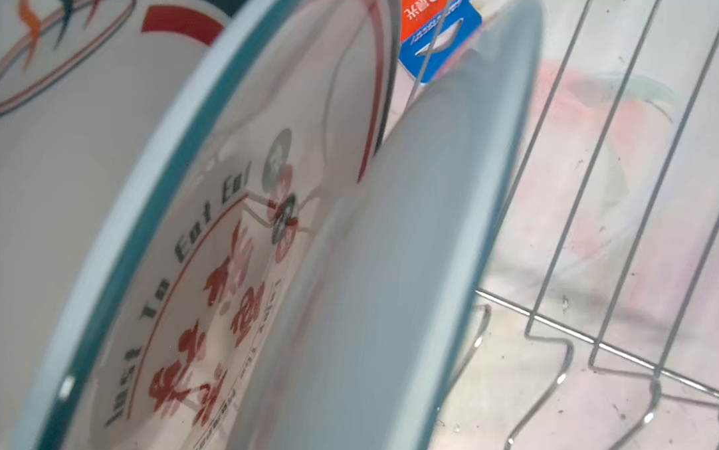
1. Say which is more distant from the camera: the point at 716,383 or the point at 111,42.
The point at 716,383.
2. Say which is more distant from the camera: the point at 520,316 or the point at 189,161.
The point at 520,316.
3. Say which is more distant from the camera: the point at 672,401 or the point at 451,306.
The point at 672,401.
4. Depth estimate for the point at 690,447, please. (Unit: inches)
About 10.3 inches.
